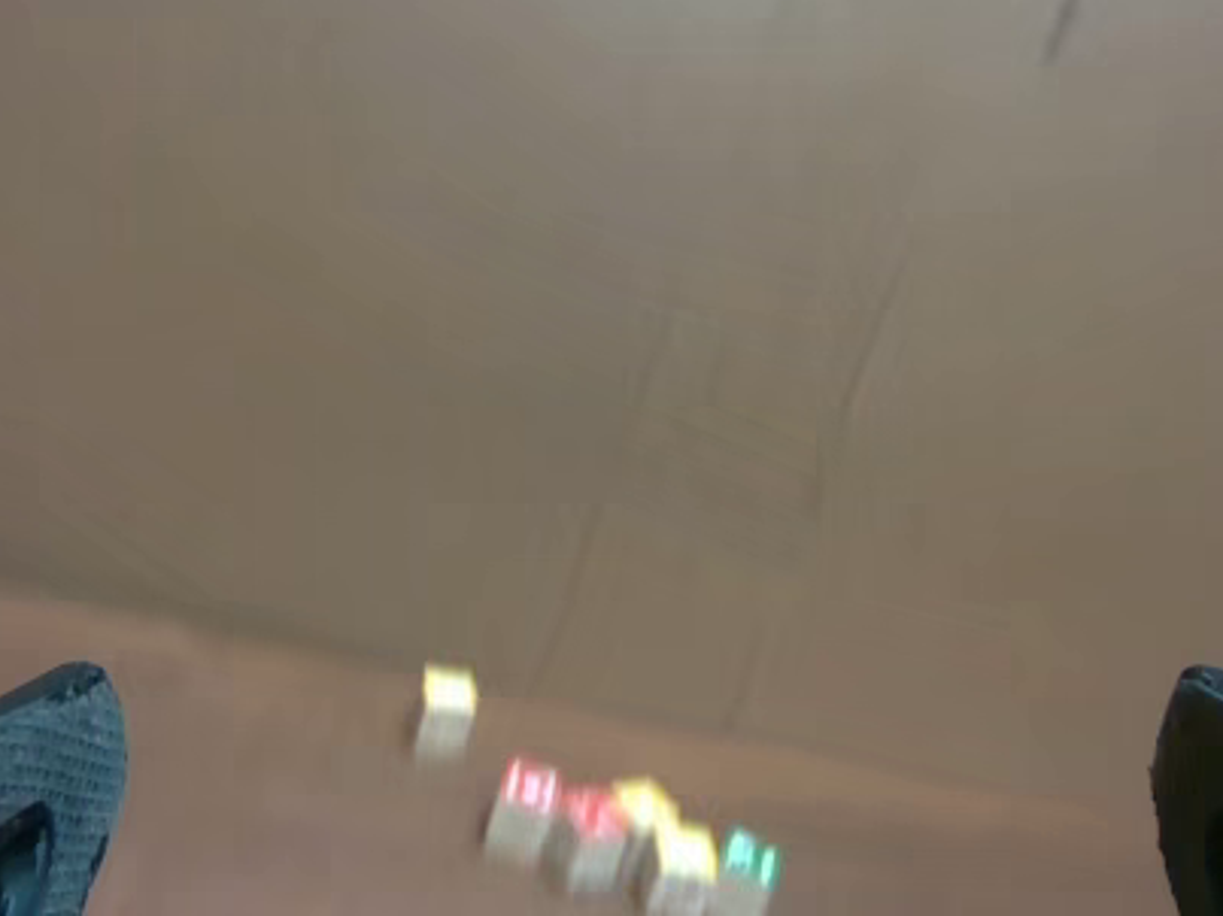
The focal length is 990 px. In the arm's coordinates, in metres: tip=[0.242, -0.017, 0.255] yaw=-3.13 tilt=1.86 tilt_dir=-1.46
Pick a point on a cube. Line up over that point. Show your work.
Cube: pixel (593, 826)
Going straight down, the gripper lands: below the image
Error right in the image ≈ 0.066 m
Error up in the image ≈ 0.359 m
Image right, in the arm's axes = (cos(yaw), sin(yaw)) = (cos(-3.13), sin(-3.13)) = (-1.000, -0.012)
Image up, in the arm's axes = (-sin(yaw), cos(yaw)) = (0.012, -1.000)
Move = error right × image right + error up × image up = 0.066 × (-1.000, -0.012) + 0.359 × (0.012, -1.000) = (-0.062, -0.360) m
Goal = tip + move = (0.242, -0.017) + (-0.062, -0.360) = (0.180, -0.377) m
Distance to move = √((-0.062)² + (-0.360)²) = 0.365 m
Lined up before moving (within 0.02 m)? 0.365 ≥ 0.02, so no
